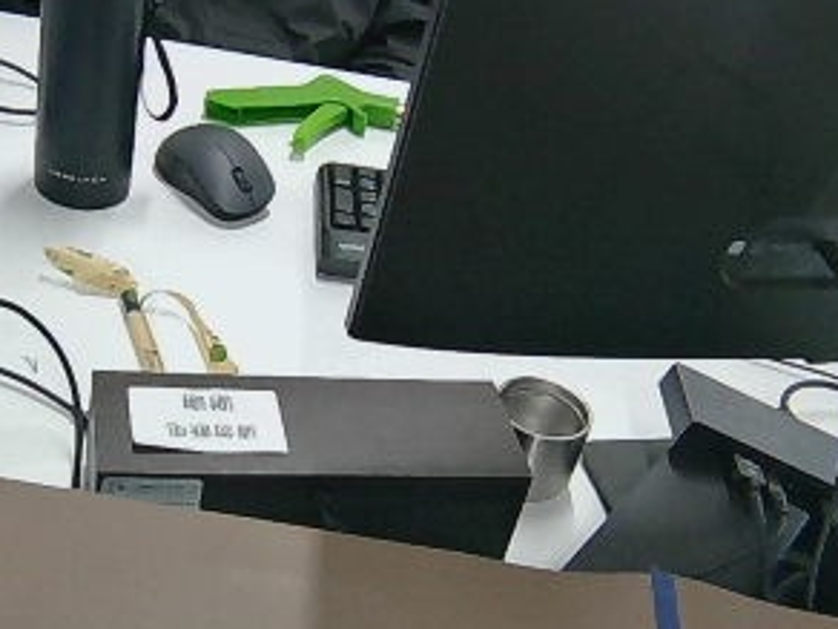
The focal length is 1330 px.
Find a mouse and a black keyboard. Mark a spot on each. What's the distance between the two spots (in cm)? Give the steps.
Mouse: at (205, 162), depth: about 97.7 cm
Black keyboard: at (345, 188), depth: about 99.5 cm
Gap in the image plane: about 10.6 cm
Depth gap = 99.5 - 97.7 = 1.8 cm
Distance = sqrt(gap in the image plane^2 + depth gap^2) = sqrt(10.6^2 + 1.8^2) = 10.8 cm
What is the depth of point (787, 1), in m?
0.548
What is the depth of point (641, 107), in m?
0.573
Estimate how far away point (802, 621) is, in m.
0.579
